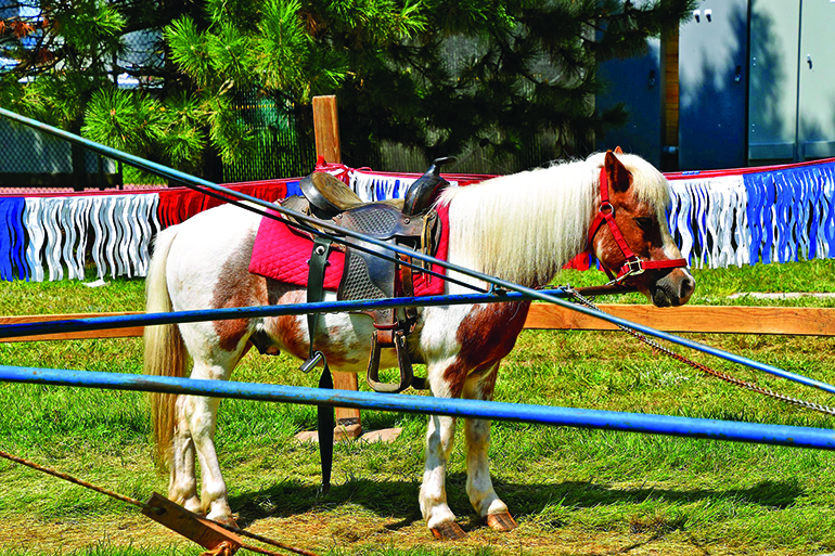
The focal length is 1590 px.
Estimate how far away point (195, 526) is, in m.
4.59
